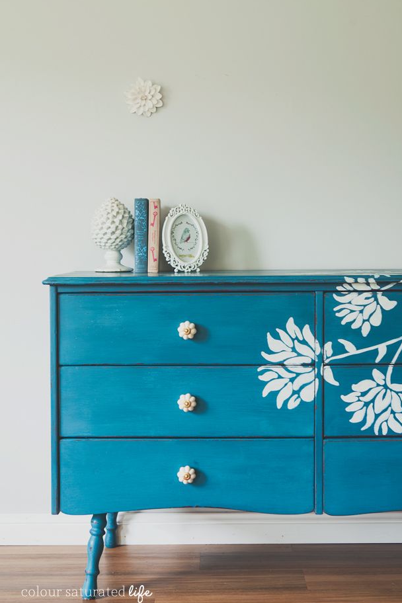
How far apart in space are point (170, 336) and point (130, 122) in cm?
84

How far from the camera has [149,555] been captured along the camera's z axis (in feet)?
6.02

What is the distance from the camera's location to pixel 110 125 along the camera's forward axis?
6.20 ft

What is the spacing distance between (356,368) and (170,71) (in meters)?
1.19

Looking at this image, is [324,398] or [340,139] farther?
[340,139]

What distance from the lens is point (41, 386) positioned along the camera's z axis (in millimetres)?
1935

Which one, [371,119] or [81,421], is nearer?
[81,421]

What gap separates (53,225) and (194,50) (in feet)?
2.58

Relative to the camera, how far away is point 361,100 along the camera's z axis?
1.89 m

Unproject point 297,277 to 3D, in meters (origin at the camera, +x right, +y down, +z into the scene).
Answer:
(0.26, -0.07, 1.47)

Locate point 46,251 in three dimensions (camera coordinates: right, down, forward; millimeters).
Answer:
(-549, -178, 1917)

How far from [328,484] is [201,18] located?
1.57 m

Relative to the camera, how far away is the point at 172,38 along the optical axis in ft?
6.12

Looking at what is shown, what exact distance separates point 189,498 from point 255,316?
0.54m

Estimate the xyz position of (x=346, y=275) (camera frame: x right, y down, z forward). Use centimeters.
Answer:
(40, -7, 149)

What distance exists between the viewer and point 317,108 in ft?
6.20

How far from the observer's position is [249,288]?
1483 millimetres

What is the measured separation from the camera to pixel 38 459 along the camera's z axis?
195 centimetres

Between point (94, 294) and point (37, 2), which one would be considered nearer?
point (94, 294)

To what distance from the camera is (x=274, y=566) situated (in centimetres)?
177

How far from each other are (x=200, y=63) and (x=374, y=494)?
1.50m
